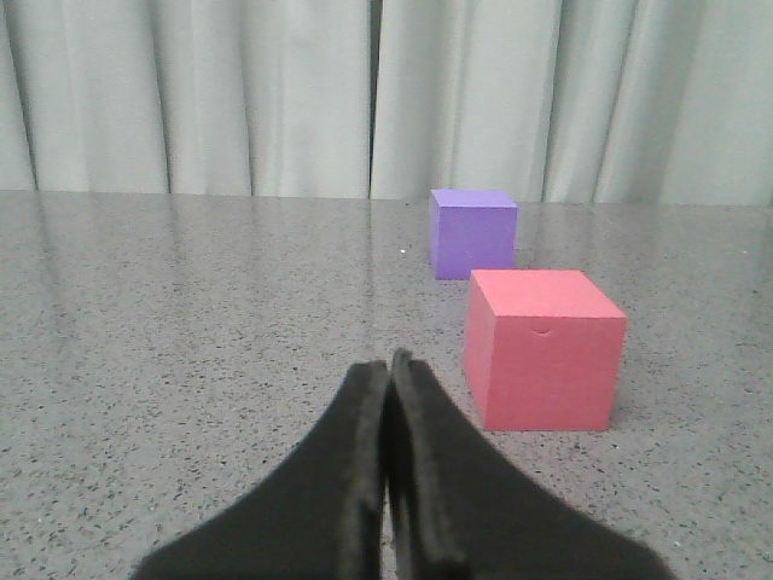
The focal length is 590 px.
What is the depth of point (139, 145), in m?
0.69
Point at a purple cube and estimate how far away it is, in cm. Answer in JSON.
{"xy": [471, 222], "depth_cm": 45.4}
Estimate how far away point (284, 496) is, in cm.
7.1
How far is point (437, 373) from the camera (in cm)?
33.1
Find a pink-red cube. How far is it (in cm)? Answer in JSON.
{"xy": [544, 332], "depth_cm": 26.5}
